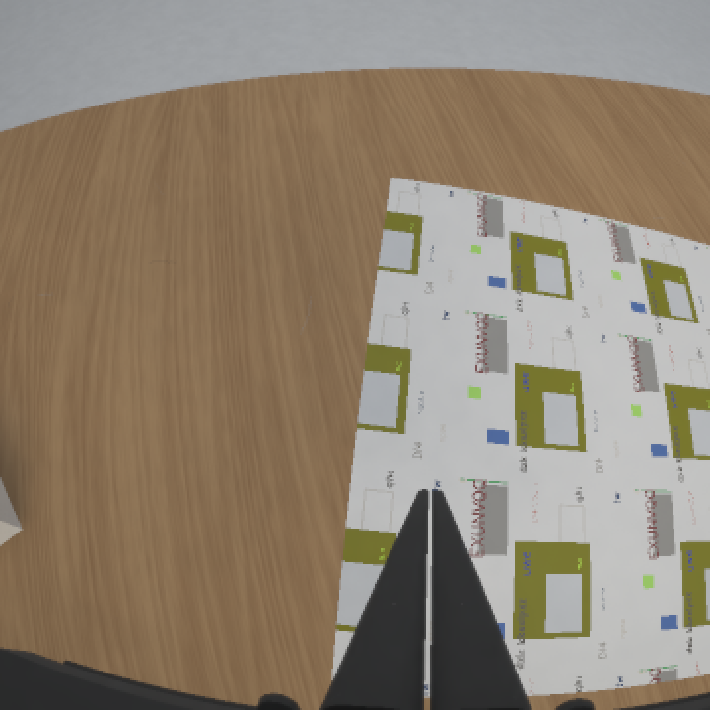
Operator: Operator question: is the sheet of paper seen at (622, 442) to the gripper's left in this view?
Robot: no
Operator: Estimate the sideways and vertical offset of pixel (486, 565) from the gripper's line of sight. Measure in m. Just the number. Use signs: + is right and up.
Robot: (+0.018, -0.043)
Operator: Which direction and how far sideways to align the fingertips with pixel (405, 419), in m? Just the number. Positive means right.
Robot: -0.009
